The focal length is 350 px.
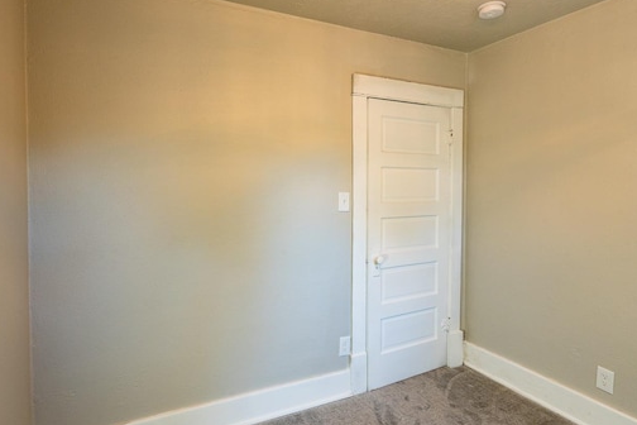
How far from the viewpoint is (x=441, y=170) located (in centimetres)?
258

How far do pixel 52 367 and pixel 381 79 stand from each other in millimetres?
2382

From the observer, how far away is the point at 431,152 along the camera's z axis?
8.30 feet

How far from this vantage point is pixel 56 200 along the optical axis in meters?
1.57

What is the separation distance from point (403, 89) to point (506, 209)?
109 cm

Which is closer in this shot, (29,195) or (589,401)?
(29,195)

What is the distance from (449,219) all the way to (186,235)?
1.87m

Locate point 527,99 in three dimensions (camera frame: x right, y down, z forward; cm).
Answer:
(136, -74, 226)

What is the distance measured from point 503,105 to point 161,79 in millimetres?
2194

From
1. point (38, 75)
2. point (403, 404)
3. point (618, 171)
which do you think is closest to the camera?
point (38, 75)

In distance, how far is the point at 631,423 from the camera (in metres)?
1.88

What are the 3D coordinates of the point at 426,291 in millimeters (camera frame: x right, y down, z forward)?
(785, 567, 2603)

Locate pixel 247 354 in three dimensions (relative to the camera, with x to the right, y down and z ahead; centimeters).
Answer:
(-41, 80, 203)

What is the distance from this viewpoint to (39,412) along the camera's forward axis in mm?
1625

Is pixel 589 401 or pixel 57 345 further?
pixel 589 401

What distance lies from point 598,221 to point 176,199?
7.52 ft

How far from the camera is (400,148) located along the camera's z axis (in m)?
2.40

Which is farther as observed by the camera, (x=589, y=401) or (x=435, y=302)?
(x=435, y=302)

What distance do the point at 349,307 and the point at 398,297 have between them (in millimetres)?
403

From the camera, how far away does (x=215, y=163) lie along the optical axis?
6.14 feet

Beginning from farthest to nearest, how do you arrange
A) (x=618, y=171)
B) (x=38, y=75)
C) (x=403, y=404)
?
(x=403, y=404)
(x=618, y=171)
(x=38, y=75)

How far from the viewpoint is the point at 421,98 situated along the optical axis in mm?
2425

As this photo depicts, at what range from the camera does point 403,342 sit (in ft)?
8.31
